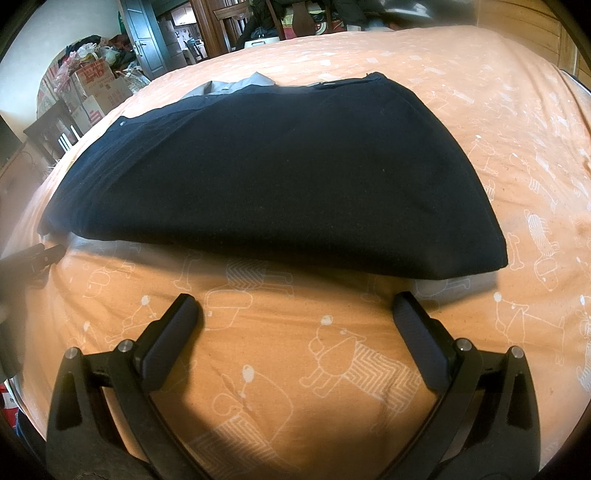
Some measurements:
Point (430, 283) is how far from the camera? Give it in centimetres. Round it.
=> 10cm
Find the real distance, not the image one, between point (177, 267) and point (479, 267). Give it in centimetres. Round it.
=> 16cm
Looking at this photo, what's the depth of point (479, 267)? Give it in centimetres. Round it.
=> 8cm
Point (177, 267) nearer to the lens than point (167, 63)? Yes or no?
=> yes
